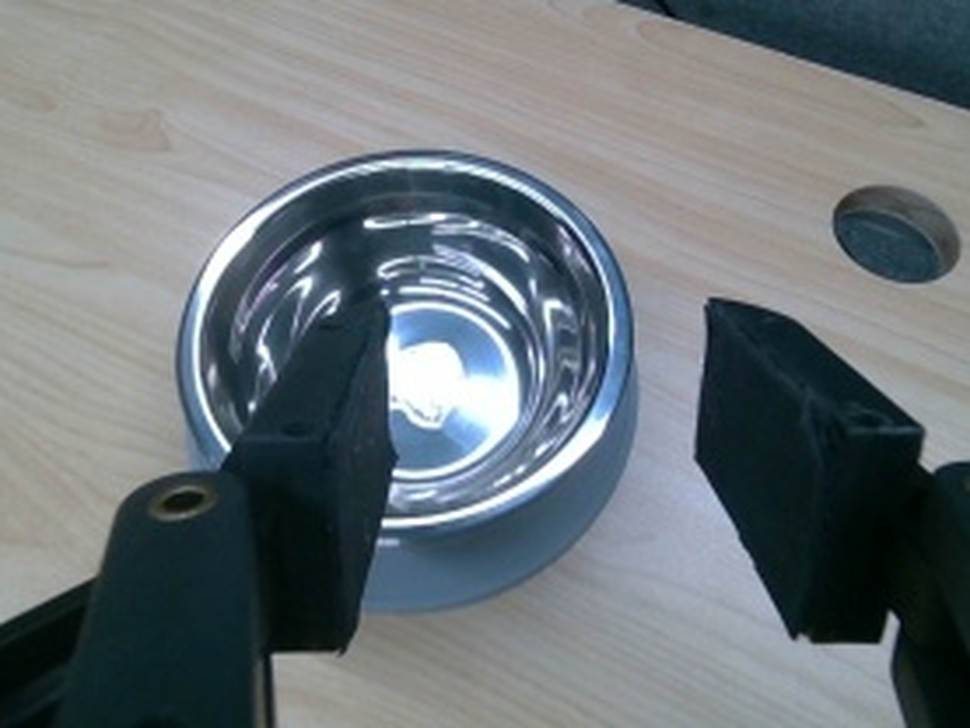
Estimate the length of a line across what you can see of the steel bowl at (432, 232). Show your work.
True span ≈ 15.3 cm
Edge pixels: (245, 214), (594, 512)
Apparent span = sqrt((594 - 245)^2 + (512 - 214)^2) = 459 px
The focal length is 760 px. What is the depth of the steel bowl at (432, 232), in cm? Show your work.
Distance = focal length * true span / apparent span = 760 * 15.3 / 459 = 25.3 cm
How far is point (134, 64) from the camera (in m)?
0.375
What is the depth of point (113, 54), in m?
0.379
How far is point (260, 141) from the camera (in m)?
0.346
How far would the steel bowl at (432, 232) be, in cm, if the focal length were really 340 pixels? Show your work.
Distance = focal length * true span / apparent span = 340 * 15.3 / 459 = 11.3 cm
